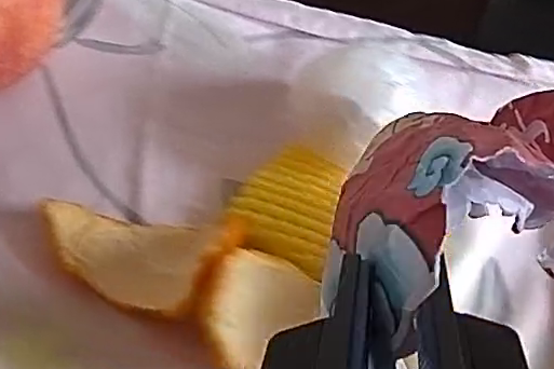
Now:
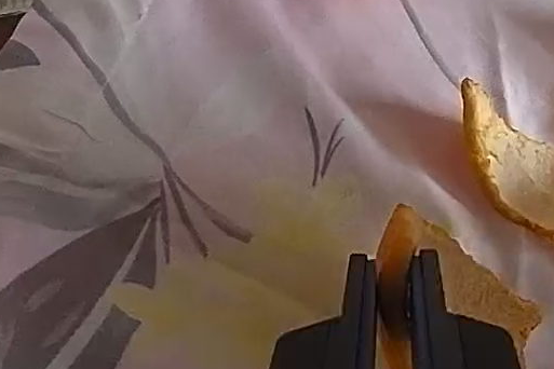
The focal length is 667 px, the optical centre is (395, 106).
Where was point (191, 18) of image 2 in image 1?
out of view
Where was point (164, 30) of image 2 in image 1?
out of view
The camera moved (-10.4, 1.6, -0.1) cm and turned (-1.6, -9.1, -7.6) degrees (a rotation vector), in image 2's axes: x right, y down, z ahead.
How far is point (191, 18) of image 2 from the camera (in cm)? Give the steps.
Same point in image 1: out of view, so can't triangulate
Depth ≈ 22.0 cm
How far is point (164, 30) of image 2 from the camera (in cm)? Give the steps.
Same point in image 1: out of view, so can't triangulate
Depth ≈ 21.1 cm
